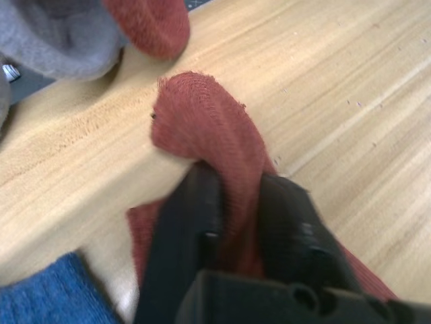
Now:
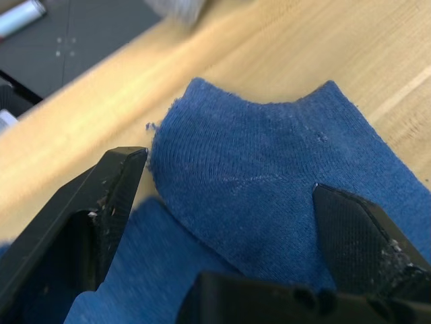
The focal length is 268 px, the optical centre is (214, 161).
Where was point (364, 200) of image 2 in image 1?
on the gripper
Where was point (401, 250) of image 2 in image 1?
on the gripper
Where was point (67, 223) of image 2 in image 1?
on the gripper
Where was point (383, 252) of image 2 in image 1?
on the gripper
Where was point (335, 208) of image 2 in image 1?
on the gripper
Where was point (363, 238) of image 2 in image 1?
on the gripper
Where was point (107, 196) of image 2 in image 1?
on the gripper
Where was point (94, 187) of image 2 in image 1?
on the gripper
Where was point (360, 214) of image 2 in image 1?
on the gripper
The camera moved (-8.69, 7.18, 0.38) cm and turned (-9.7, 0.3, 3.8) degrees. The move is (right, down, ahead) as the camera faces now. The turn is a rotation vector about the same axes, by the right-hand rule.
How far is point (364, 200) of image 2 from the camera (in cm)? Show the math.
Match in image 1: it moves with the camera, so can't triangulate
Depth ≈ 8.3 cm
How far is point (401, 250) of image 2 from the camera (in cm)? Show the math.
Match in image 1: it moves with the camera, so can't triangulate
Depth ≈ 6.4 cm
